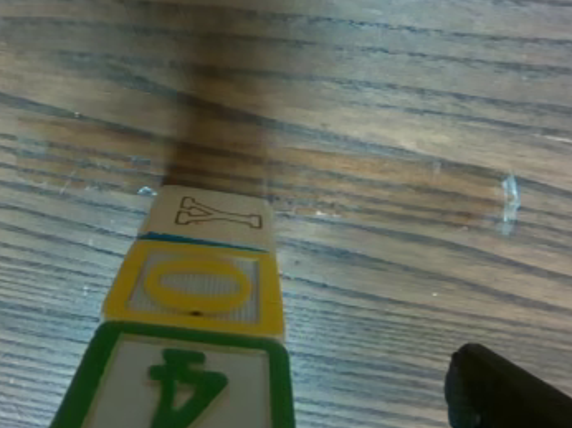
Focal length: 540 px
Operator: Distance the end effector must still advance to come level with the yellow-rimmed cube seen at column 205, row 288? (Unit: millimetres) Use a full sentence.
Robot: Looking down the gripper's axis, the fingertips are behind the yellow-rimmed cube seen at column 205, row 288 by 6 millimetres.
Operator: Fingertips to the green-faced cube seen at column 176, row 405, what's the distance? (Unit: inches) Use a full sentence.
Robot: Measured from the fingertips, the green-faced cube seen at column 176, row 405 is 1.1 inches away.
